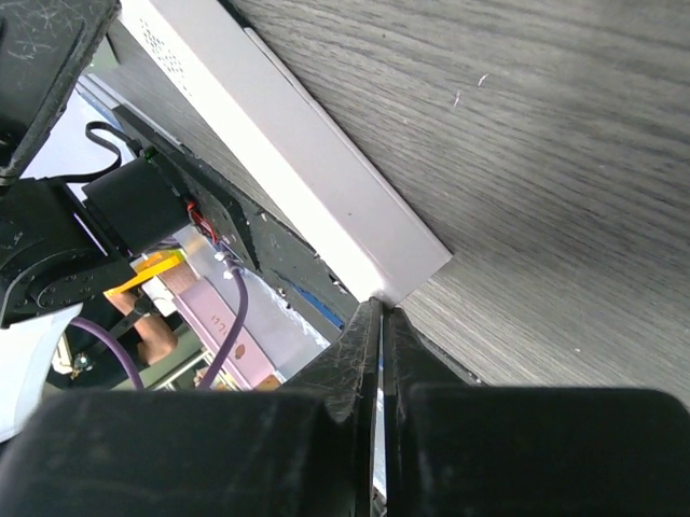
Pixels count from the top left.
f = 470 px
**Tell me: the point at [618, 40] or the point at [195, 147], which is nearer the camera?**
The point at [618, 40]

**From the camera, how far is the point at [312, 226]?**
Roughly 151 mm

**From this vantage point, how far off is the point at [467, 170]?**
Roughly 112 mm

